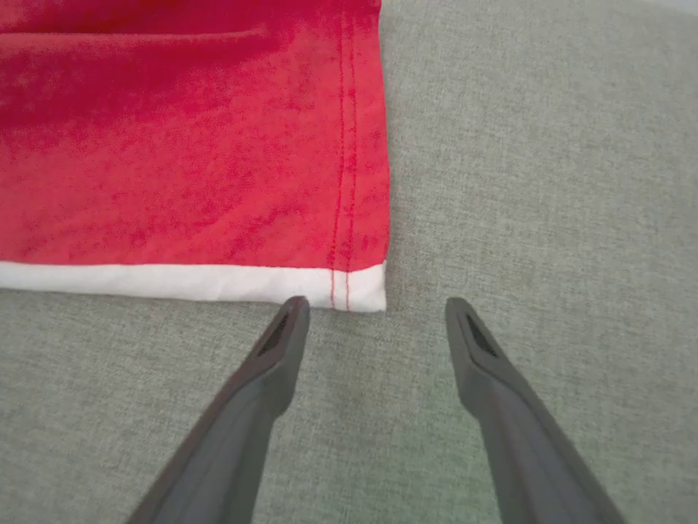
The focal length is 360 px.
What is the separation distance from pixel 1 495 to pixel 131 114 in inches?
5.36

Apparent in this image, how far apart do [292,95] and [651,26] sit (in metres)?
0.215

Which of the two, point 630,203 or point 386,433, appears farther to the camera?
point 630,203

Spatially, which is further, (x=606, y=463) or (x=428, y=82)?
(x=428, y=82)

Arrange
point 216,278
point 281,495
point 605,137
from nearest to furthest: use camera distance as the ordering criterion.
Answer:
1. point 281,495
2. point 216,278
3. point 605,137

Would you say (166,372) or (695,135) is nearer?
(166,372)

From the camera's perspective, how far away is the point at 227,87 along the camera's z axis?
0.156 m

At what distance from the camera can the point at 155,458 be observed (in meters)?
0.104

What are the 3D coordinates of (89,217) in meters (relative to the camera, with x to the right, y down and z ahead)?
(-0.089, -0.015, 0.132)

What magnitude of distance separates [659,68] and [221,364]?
25.4 cm

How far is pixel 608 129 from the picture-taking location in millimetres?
158

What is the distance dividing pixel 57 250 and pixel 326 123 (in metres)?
0.106

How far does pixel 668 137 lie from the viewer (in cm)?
15.7

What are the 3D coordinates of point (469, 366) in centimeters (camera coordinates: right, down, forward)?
(2.8, 2.4, 8.1)

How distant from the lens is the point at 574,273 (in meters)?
0.128

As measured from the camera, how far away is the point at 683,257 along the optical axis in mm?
131

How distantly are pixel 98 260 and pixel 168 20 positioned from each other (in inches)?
4.23

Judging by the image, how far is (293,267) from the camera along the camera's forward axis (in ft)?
0.410

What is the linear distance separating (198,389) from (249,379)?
0.041 meters

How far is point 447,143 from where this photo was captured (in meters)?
0.152

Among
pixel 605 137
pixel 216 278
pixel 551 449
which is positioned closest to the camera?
pixel 551 449

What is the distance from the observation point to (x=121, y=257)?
0.128 meters

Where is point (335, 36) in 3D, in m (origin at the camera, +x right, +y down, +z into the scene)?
(-0.006, -0.102, 0.171)
